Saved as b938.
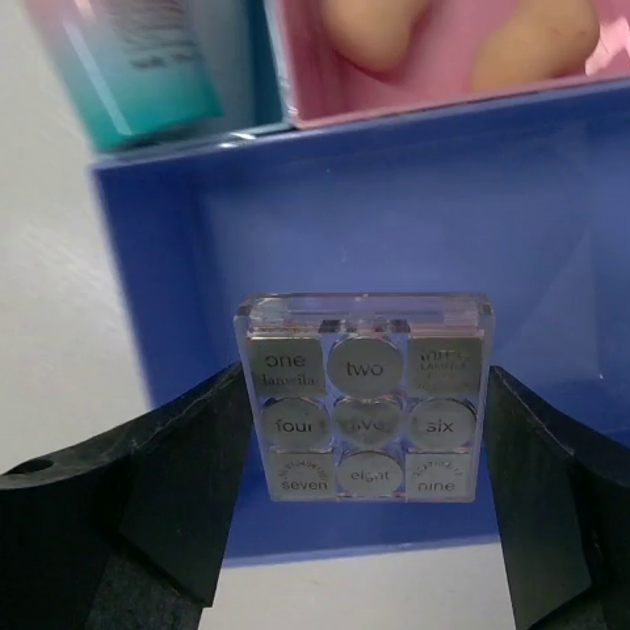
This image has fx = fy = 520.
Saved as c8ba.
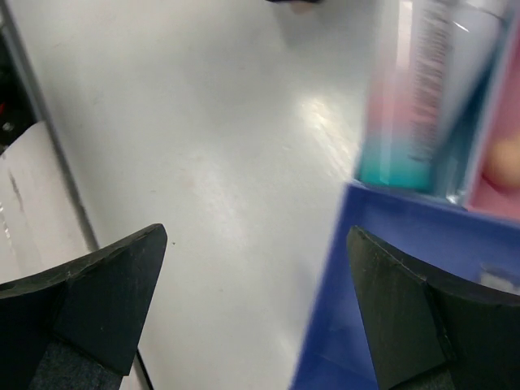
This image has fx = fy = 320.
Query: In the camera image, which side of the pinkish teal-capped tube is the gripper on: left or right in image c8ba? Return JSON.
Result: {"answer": "left"}
